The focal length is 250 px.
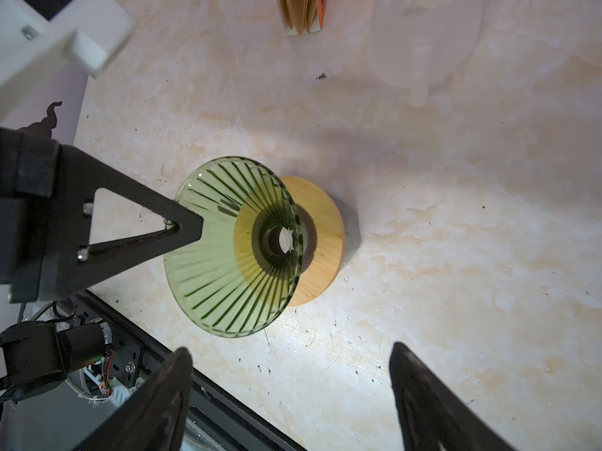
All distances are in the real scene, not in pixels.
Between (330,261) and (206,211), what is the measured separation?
0.320ft

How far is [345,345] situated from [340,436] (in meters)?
0.093

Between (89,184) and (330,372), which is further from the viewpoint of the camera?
(330,372)

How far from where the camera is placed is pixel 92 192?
0.115 metres

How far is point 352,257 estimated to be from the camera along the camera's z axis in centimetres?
29.5

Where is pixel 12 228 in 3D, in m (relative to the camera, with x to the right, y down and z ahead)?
(-0.102, 0.001, 0.085)

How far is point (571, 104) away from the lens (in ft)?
0.753

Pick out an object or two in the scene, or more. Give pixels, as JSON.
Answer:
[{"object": "green glass dripper", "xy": [227, 250]}]

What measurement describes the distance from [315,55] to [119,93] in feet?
1.310

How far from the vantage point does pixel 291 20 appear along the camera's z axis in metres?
0.315

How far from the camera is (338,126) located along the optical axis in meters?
0.305

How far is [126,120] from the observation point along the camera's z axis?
453mm

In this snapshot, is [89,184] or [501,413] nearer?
[89,184]

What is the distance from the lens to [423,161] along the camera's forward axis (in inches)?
10.67

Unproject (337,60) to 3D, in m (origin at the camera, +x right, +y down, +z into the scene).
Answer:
(0.045, -0.192, 0.308)

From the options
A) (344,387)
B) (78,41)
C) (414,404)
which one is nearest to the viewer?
(414,404)

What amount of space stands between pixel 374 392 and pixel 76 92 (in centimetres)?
78.7

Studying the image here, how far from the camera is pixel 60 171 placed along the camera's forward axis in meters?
0.104
